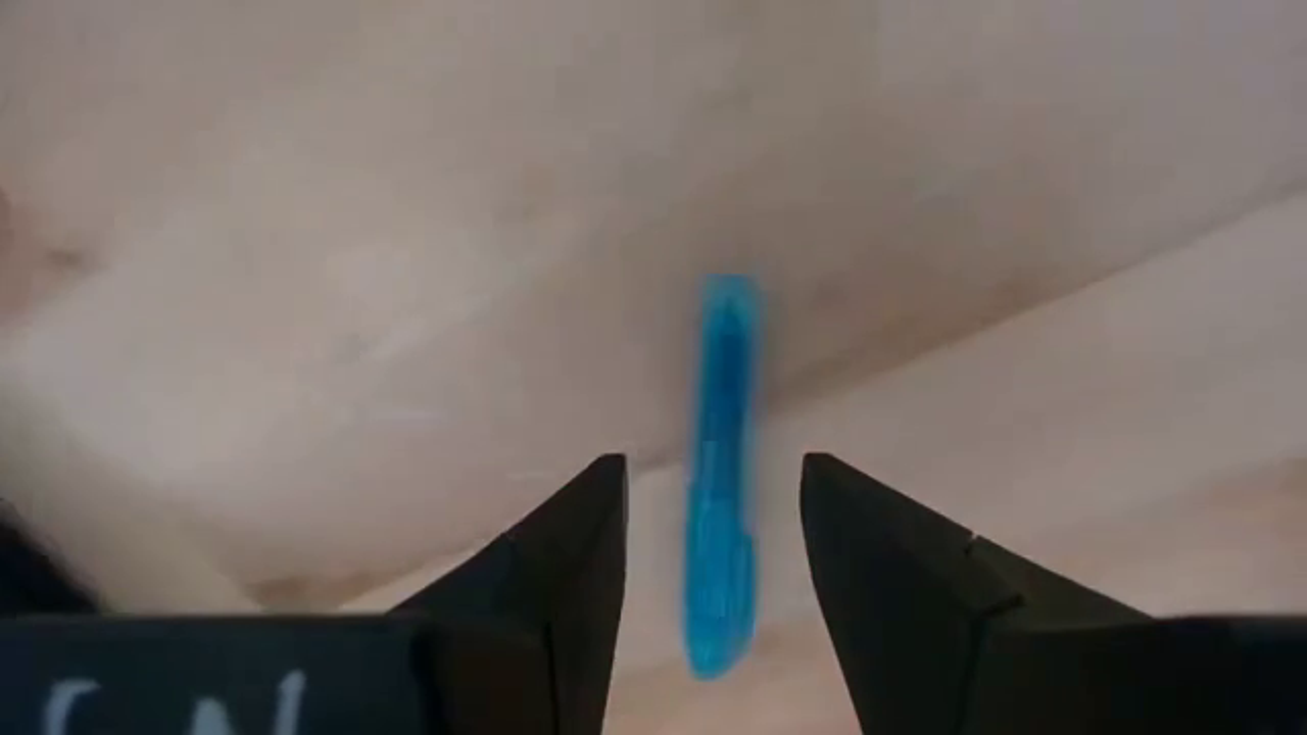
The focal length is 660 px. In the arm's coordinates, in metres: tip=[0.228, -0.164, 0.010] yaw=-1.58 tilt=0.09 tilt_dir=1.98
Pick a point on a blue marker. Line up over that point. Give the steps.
Blue marker: pixel (719, 537)
Going straight down, the gripper lands at: (719, 427)
Gap right in the image ~ 0.001 m
Gap up in the image ~ -0.026 m
Image right, in the arm's axes = (cos(yaw), sin(yaw)) = (cos(-1.58), sin(-1.58)) = (-0.009, -1.000)
Image up, in the arm's axes = (-sin(yaw), cos(yaw)) = (1.000, -0.009)
Move = gap right * image right + gap up * image up = 0.001 * (-0.009, -1.000) + (-0.026) * (1.000, -0.009) = (-0.026, -0.001) m
Goal = tip + move = (0.228, -0.164) + (-0.026, -0.001) = (0.202, -0.165) m
Distance to move = sqrt((-0.026)**2 + (-0.001)**2) = 0.026 m
Lined up already (within 0.02 m)? 0.026 >= 0.02, so no
